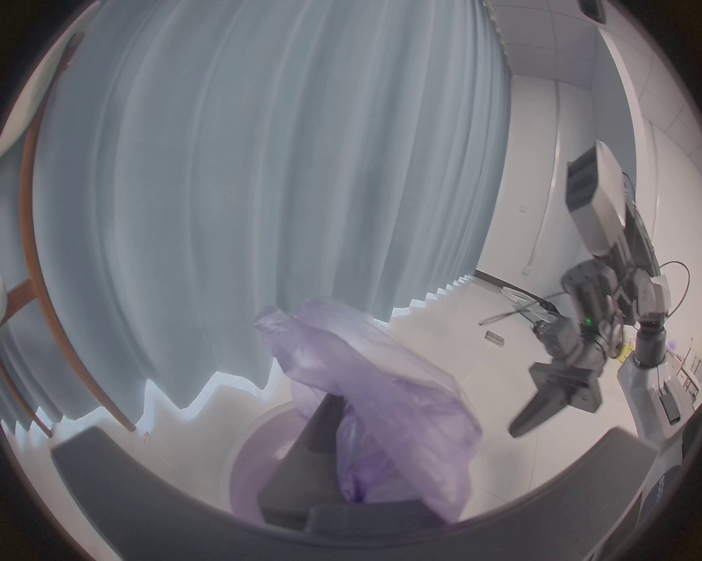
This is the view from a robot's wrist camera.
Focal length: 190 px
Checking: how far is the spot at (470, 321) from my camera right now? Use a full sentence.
The z-distance from the camera to the spot at (470, 321) is 101.7cm.
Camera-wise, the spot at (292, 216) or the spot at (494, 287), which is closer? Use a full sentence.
Looking at the spot at (292, 216) and the spot at (494, 287), what sits nearer the lens is the spot at (292, 216).
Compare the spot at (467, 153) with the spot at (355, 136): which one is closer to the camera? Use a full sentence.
Between the spot at (467, 153) and the spot at (355, 136), the one closer to the camera is the spot at (355, 136).
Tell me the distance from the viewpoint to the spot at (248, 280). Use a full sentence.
From where the picture was taken, the spot at (248, 280) is about 30.8cm away.
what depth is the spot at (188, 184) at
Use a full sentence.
The spot at (188, 184) appears at a camera distance of 24.5cm.
